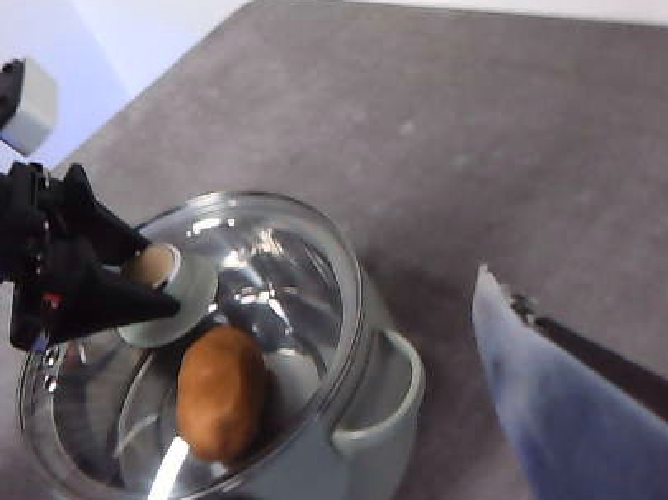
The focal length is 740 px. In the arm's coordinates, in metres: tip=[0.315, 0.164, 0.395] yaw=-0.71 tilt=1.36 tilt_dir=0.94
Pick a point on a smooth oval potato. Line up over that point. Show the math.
Smooth oval potato: at (223, 390)
Where the gripper would land: below the image
Error right in the image: about -0.086 m
Error up in the image: about 0.189 m
Image right, in the arm's axes = (cos(yaw), sin(yaw)) = (cos(-0.71), sin(-0.71)) = (0.758, -0.652)
Image up, in the arm's axes = (-sin(yaw), cos(yaw)) = (0.652, 0.758)
Move = error right * image right + error up * image up = -0.086 * (0.758, -0.652) + 0.189 * (0.652, 0.758) = (0.058, 0.199) m
New position = tip + move = (0.315, 0.164) + (0.058, 0.199) = (0.373, 0.363) m
Length of the move = sqrt(0.058^2 + 0.199^2) = 0.207 m
Lined up before moving (within 0.02 m)? 0.207 >= 0.02, so no
